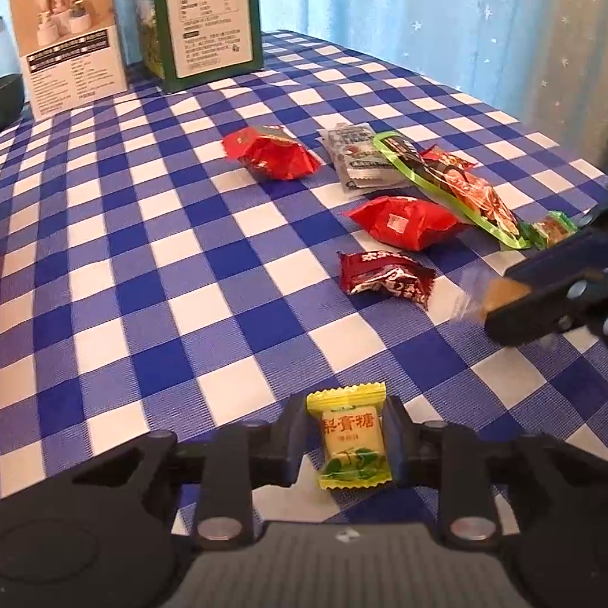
Query: Length of the straight line joining the long green-edged strip located at (437, 193) and the green box located at (199, 28)?
Result: 354 mm.
Query: I'd like to know which is nearer the camera: the long green-edged strip located at (437, 193) or the yellow-green candy packet located at (347, 413).
Result: The yellow-green candy packet.
Query: How much distance separates the camera from the red packet located at (402, 222)?
Result: 233 mm.
Query: Please estimate the real-world length of the red packet located at (402, 222), taking its longest visible dimension.
Result: 58 mm.
Query: In this picture, how far from the camera is the green box located at (199, 28)?
Result: 395 mm.
Query: the red packet located at (402, 222) how wide
Result: 28 mm.
Query: From the yellow-green candy packet located at (347, 413), how far is the red packet located at (402, 222)?
Result: 121 mm.
